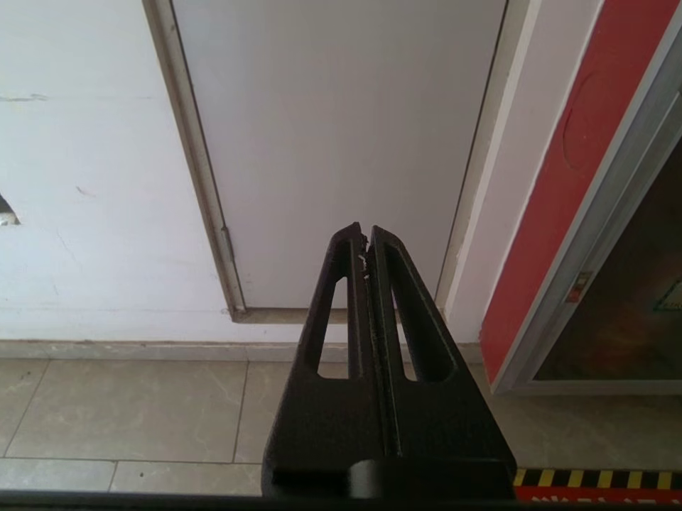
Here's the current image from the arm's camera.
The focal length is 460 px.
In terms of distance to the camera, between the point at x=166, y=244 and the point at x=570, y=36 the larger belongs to the point at x=166, y=244.
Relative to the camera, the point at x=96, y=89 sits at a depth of 75.6 centimetres.
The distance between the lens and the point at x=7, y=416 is 124.7 centimetres.
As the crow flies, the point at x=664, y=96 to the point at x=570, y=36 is 19.2 centimetres.
